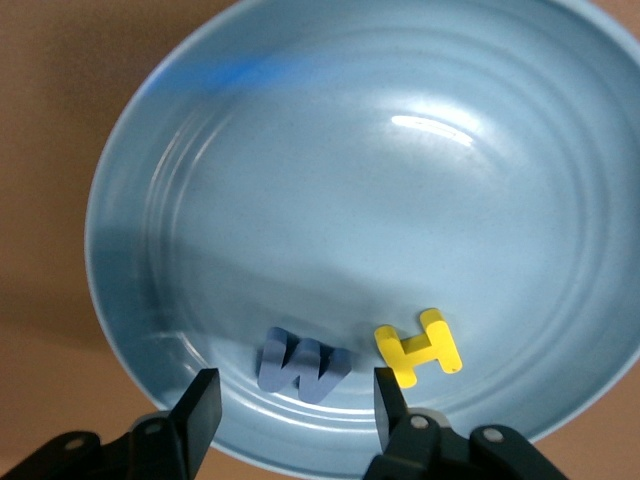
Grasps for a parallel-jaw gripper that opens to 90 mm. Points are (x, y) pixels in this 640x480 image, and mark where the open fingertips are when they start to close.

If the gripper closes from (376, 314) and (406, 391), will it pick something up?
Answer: Yes

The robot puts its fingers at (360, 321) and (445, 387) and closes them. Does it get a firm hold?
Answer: Yes

